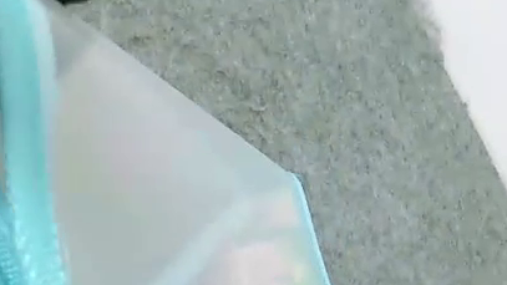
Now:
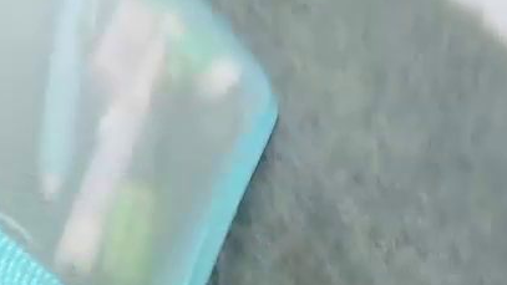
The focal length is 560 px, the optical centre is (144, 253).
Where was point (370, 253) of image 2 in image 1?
out of view
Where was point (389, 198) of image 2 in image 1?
out of view
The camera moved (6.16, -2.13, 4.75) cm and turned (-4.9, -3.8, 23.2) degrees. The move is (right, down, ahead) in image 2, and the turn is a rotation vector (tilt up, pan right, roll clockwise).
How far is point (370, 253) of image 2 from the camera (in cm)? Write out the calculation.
In image 1: out of view, so can't triangulate
Depth ≈ 25.8 cm
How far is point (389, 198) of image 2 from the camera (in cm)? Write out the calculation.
In image 1: out of view, so can't triangulate
Depth ≈ 27.0 cm
